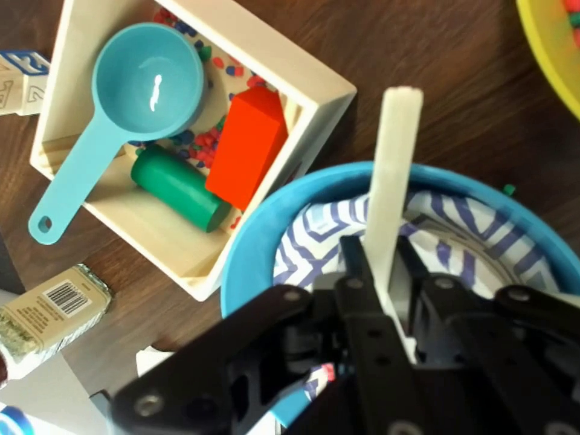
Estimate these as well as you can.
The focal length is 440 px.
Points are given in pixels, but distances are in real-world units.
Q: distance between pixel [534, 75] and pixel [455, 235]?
0.081 m

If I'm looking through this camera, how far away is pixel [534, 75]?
0.201 m

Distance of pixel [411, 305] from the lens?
0.138 m

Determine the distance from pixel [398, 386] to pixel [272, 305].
0.044 m

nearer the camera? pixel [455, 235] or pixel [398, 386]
Pixel [398, 386]

